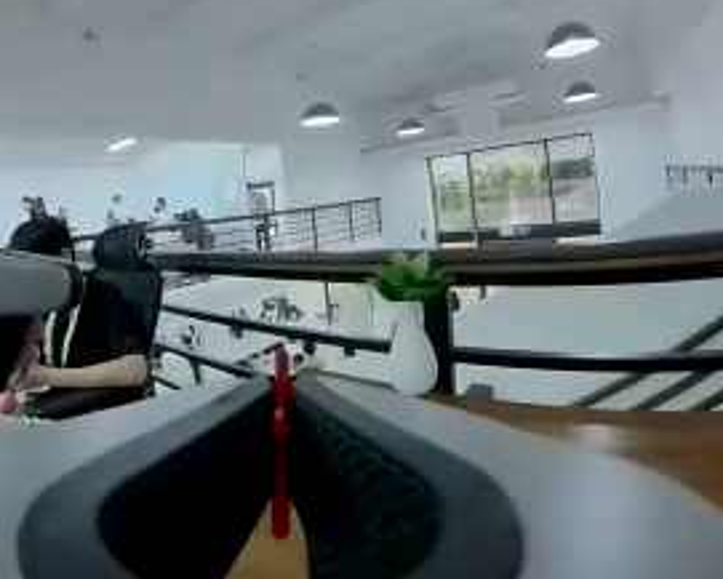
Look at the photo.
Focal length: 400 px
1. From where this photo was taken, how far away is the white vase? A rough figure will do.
Estimated at 1.0 metres.
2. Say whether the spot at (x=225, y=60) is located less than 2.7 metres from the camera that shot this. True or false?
false
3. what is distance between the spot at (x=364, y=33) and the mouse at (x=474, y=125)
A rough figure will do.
This image doesn't seem to have a mouse in it.
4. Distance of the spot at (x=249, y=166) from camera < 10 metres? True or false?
true
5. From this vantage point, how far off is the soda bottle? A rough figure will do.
I don't see any soda bottle in this image.
